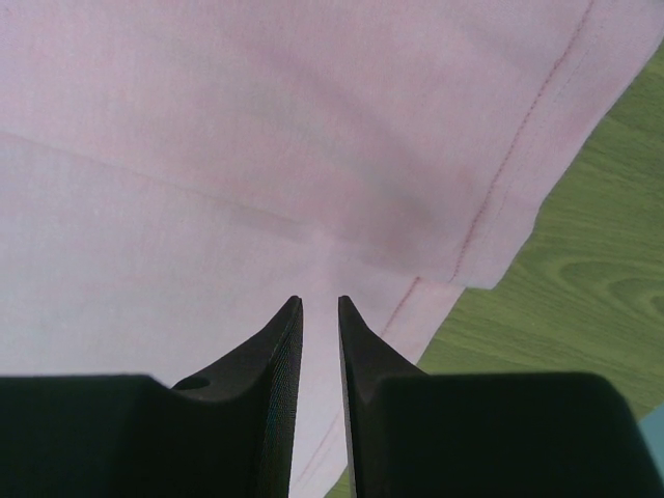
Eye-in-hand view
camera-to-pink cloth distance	16.0 cm
